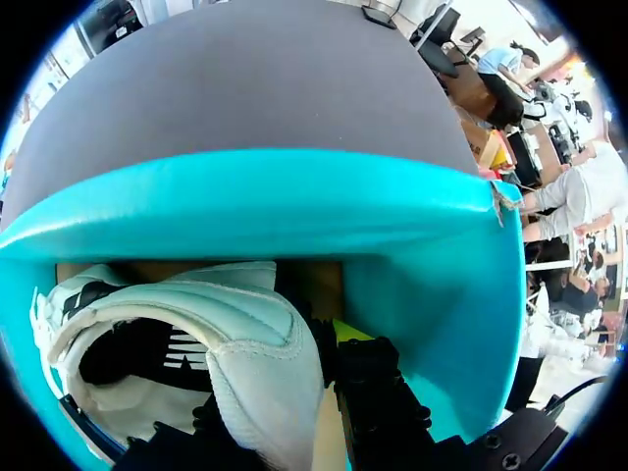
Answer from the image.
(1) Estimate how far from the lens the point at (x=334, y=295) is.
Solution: approximately 15.6 centimetres
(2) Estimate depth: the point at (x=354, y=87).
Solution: approximately 19.9 centimetres
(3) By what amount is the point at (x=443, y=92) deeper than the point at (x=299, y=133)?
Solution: approximately 6.4 centimetres
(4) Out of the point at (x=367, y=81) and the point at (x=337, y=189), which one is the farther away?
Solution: the point at (x=367, y=81)
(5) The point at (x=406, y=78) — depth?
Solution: approximately 22.5 centimetres
